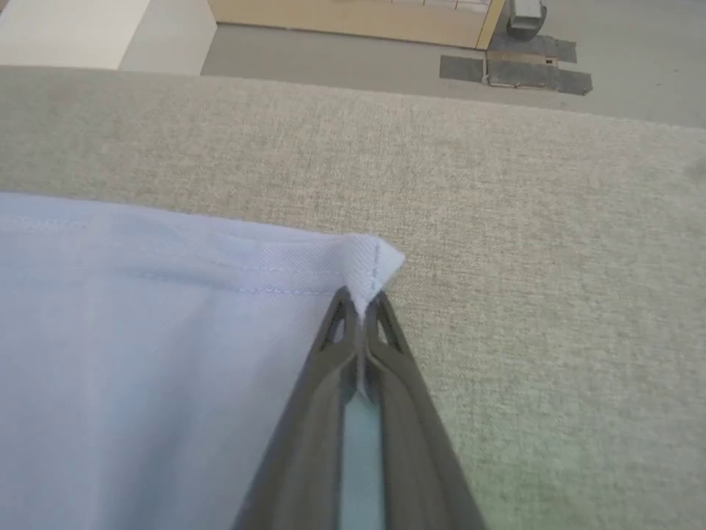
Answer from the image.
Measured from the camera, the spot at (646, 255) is 5.7 in away.
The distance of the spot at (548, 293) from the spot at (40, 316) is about 7.5 in.
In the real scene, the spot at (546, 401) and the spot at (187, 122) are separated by 7.4 in, point to point.
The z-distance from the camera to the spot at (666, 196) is 6.2 in.
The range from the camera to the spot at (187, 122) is 6.6 in.
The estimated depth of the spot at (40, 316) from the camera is 5.2 in.
